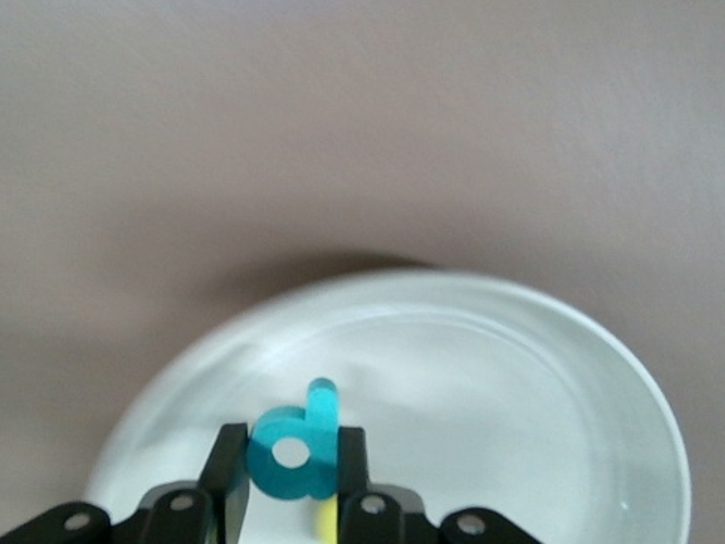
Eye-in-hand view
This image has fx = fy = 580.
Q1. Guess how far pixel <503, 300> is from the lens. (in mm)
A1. The depth is 182 mm.

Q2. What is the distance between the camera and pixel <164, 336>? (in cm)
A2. Estimated at 18.3 cm.

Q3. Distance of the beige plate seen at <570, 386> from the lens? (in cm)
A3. Depth: 19.8 cm.

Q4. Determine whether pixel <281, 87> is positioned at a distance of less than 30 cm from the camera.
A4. yes

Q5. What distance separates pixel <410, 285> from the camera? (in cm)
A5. I'd estimate 17.4 cm.

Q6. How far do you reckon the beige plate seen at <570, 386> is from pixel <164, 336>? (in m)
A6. About 0.135 m apart.

